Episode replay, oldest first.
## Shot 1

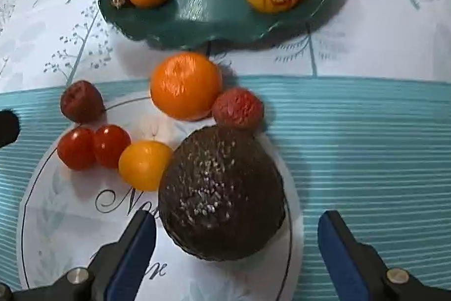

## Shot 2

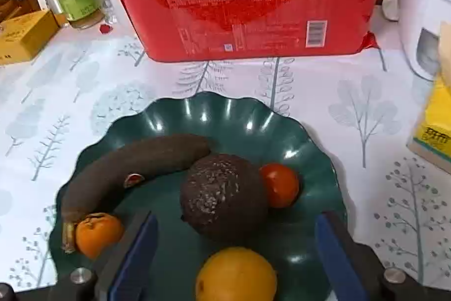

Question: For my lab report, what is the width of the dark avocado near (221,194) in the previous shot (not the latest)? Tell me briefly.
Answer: Around 57 millimeters, I'd say.

